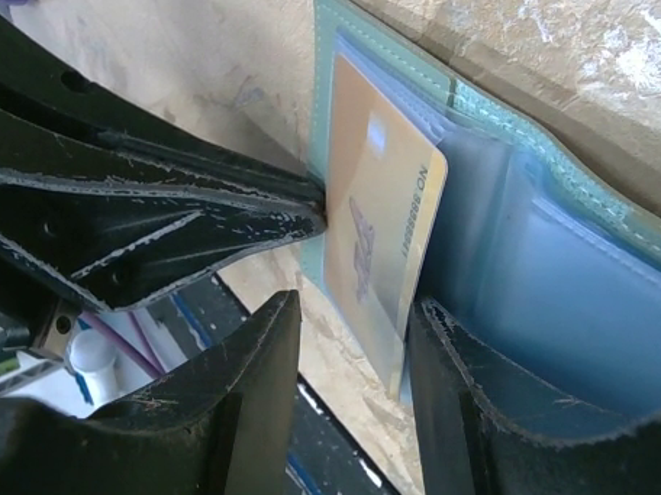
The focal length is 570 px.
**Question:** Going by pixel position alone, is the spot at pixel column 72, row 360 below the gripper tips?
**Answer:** Yes.

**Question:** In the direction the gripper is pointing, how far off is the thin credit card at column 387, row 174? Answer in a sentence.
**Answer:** Counting only the direction the gripper points, the thin credit card at column 387, row 174 is ahead of the jaw tips by 0.6 in.

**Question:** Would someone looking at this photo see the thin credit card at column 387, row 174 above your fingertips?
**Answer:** Yes.

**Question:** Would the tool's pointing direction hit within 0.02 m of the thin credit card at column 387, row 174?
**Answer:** no

